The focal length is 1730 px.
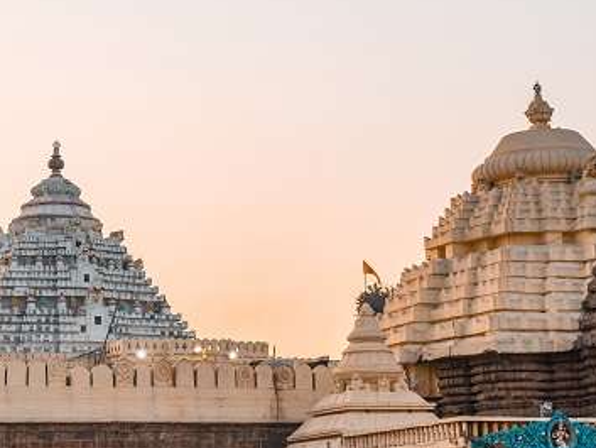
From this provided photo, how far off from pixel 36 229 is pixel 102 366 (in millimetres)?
28702

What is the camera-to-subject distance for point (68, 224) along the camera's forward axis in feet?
201

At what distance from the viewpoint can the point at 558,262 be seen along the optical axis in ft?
113

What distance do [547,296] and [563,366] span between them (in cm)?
142

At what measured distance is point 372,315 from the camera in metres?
32.2

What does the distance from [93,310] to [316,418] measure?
27.0 m

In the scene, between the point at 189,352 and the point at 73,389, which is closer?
the point at 73,389

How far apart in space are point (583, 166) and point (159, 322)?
2573cm

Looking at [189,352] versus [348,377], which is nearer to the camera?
[348,377]

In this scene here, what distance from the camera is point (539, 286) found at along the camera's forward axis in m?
34.1

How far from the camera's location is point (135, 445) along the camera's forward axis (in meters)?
31.7

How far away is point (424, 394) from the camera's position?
35402mm

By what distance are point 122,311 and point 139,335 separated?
1.08 meters

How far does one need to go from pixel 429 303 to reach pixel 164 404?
6.69m

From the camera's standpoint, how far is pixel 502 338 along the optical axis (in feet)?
109

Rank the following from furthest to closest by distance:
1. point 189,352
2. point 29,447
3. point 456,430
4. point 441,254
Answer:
point 189,352, point 441,254, point 29,447, point 456,430

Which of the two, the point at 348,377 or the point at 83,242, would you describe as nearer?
the point at 348,377

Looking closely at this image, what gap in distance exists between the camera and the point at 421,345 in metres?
35.5

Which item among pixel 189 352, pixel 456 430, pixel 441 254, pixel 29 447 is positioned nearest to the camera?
pixel 456 430

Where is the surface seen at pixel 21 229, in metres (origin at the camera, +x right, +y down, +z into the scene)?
(-9.75, 0.18, 60.69)

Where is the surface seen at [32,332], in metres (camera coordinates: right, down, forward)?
(-8.67, 3.54, 56.42)

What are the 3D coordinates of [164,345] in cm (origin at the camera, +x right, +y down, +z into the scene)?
(-415, 378, 5383)

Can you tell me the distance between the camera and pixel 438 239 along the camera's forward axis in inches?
1465
